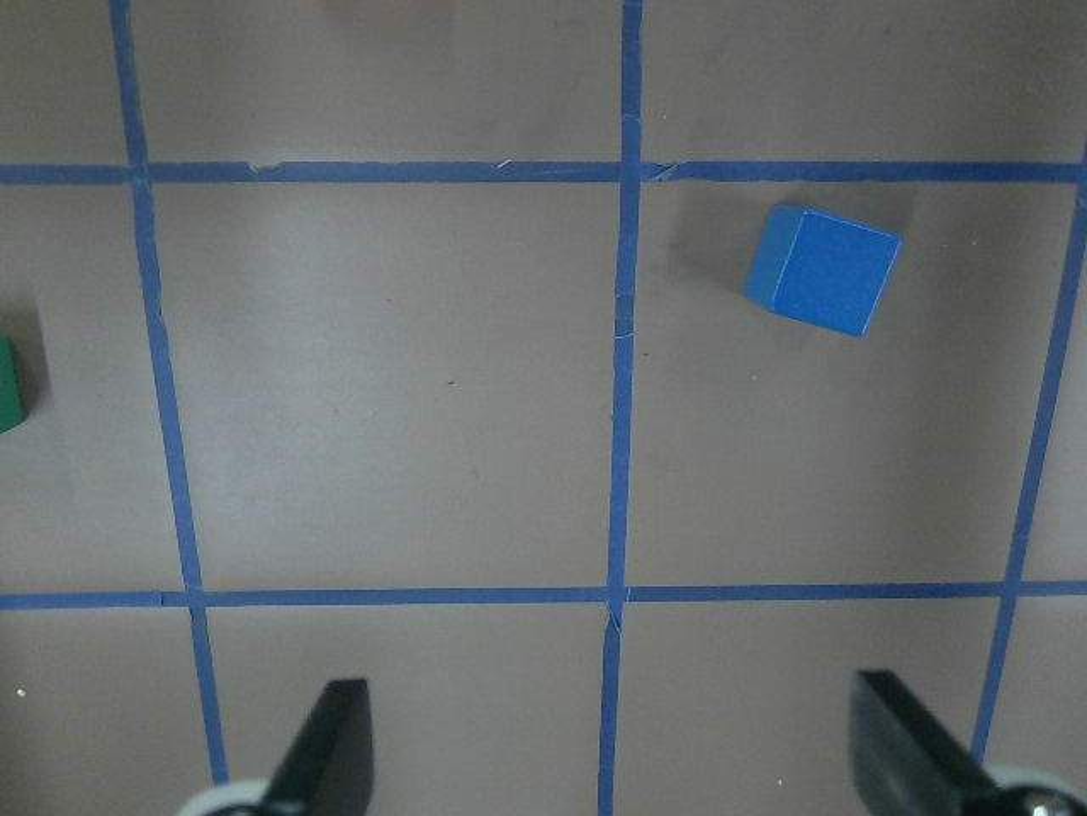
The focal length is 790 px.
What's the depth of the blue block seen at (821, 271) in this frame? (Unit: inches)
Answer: Roughly 14.3 in
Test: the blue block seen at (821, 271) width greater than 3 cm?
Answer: Yes
